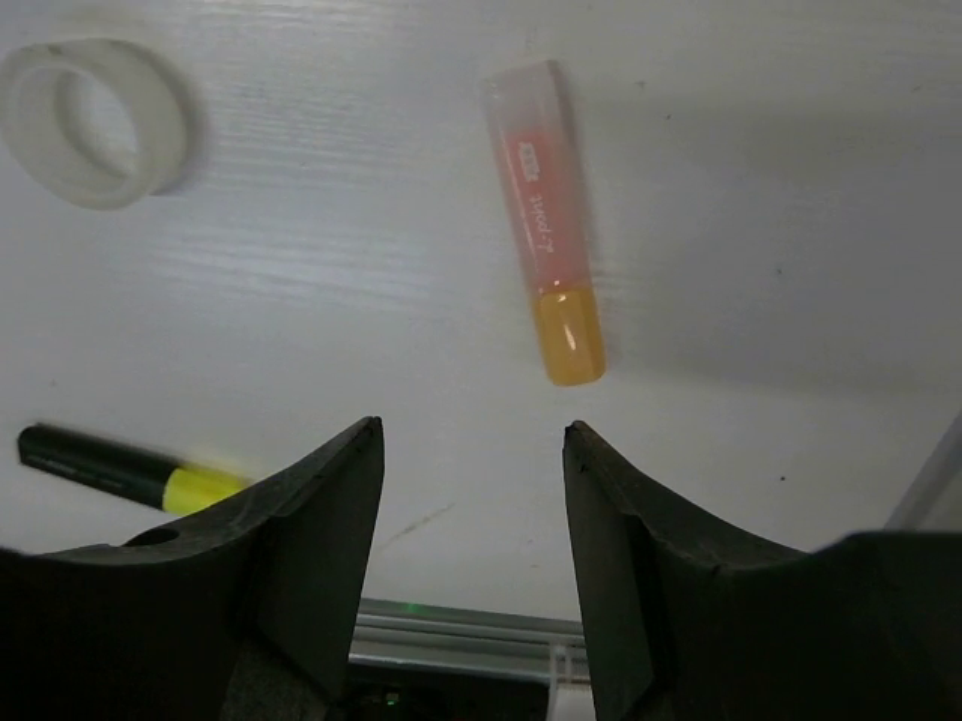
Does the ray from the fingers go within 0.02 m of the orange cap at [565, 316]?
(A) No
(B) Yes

A

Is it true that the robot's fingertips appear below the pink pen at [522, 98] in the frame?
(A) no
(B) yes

B

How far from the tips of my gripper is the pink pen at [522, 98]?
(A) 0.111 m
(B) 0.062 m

A

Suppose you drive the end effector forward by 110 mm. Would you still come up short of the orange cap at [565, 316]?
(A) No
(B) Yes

A

